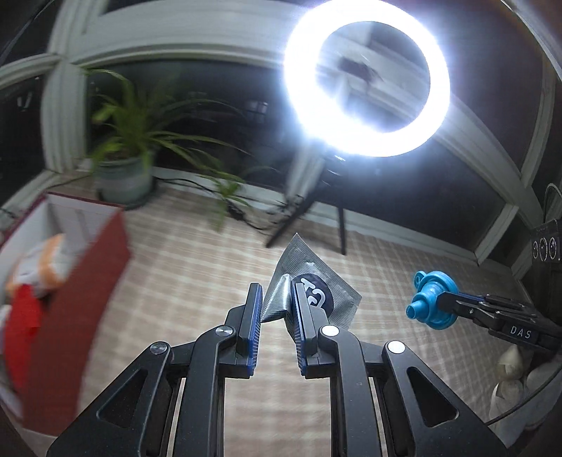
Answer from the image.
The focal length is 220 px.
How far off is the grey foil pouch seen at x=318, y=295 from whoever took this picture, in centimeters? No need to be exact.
The depth is 14 centimeters.
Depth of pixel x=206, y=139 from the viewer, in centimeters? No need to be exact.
Roughly 39 centimeters from the viewpoint.
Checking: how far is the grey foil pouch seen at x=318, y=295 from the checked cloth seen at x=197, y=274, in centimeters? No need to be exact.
Roughly 23 centimeters.
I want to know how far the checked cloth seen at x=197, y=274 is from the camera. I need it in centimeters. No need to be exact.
The checked cloth seen at x=197, y=274 sits about 32 centimeters away.
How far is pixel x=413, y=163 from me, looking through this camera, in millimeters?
About 474 millimeters.
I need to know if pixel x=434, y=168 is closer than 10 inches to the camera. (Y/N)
N
